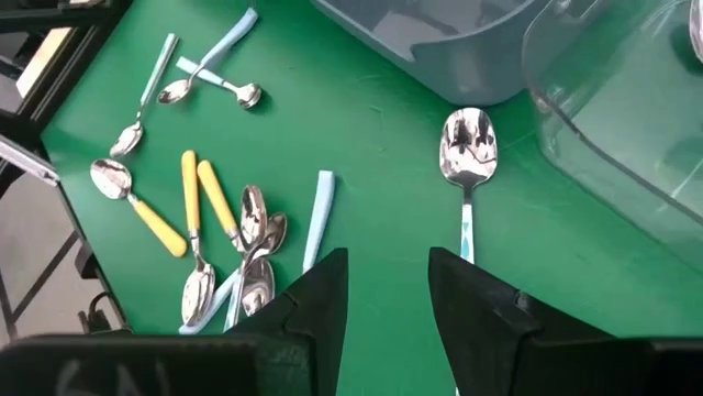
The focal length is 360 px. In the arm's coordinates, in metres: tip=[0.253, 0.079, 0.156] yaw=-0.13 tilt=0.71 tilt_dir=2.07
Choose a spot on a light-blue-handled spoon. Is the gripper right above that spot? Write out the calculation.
Light-blue-handled spoon: at (468, 154)
Where the gripper would land: (470, 266)
Gap right in the image: about 0.005 m
Gap up in the image: about 0.079 m
Image right, in the arm's axes = (cos(yaw), sin(yaw)) = (cos(-0.13), sin(-0.13)) = (0.992, -0.130)
Image up, in the arm's axes = (-sin(yaw), cos(yaw)) = (0.130, 0.992)
Move = gap right * image right + gap up * image up = 0.005 * (0.992, -0.130) + 0.079 * (0.130, 0.992) = (0.015, 0.078) m
Target = tip + move = (0.253, 0.079) + (0.015, 0.078) = (0.268, 0.157) m
Distance to move = sqrt(0.015^2 + 0.078^2) = 0.079 m
Lined up (within 0.02 m)? 0.079 >= 0.02, so no
